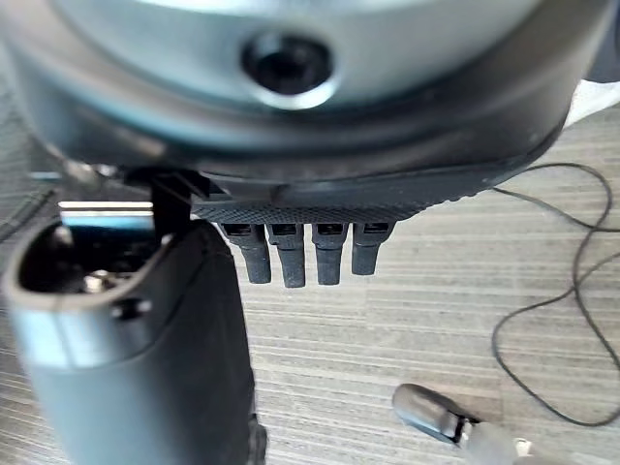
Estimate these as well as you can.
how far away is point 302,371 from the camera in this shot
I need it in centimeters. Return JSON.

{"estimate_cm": 68.5}

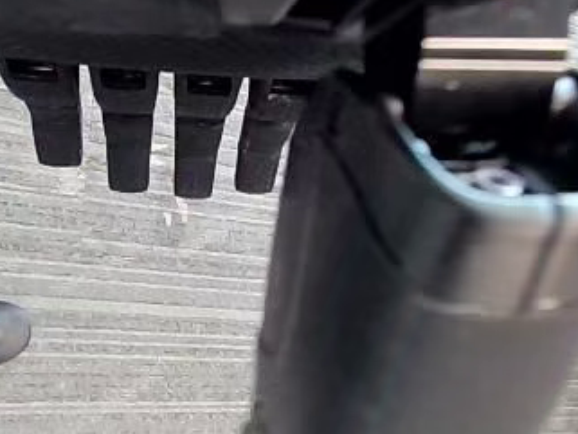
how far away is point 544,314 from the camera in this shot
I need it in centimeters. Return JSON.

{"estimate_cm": 5.3}

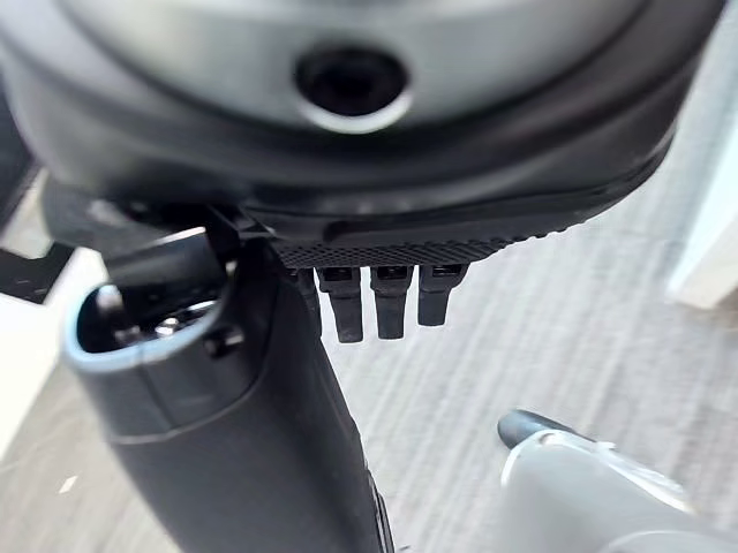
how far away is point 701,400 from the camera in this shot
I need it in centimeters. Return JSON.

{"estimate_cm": 47.9}

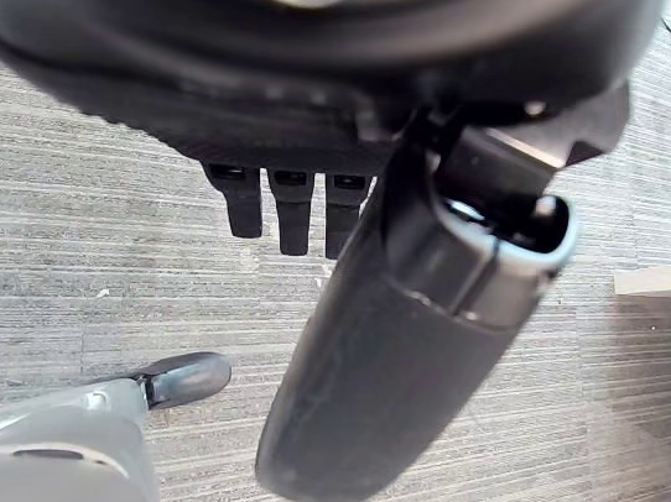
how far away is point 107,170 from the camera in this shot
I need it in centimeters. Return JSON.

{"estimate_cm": 60.1}

